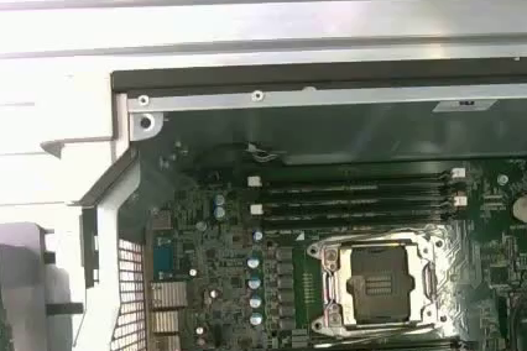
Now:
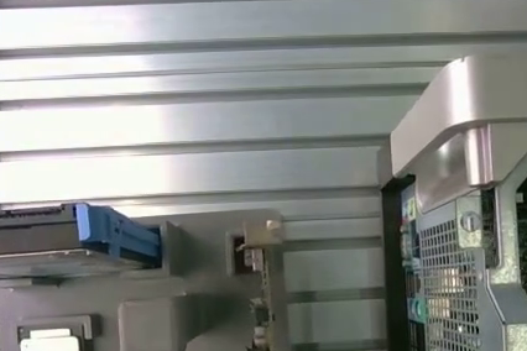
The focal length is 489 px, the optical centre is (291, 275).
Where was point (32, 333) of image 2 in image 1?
out of view
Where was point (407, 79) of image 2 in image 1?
hidden
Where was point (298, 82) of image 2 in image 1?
hidden
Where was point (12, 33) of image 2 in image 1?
out of view
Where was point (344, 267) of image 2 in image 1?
hidden
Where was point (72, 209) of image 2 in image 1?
out of view
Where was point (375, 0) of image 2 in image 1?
[140, 9]
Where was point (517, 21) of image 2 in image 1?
[285, 29]
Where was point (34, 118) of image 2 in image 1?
out of view
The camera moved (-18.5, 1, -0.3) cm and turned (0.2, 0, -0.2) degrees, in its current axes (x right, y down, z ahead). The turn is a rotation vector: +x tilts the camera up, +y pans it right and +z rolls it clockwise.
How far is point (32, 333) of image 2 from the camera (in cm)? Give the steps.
Same point in image 1: out of view, so can't triangulate
Depth ≈ 35.1 cm
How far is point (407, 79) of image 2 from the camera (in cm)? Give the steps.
Same point in image 1: hidden, so can't triangulate
Depth ≈ 38.3 cm
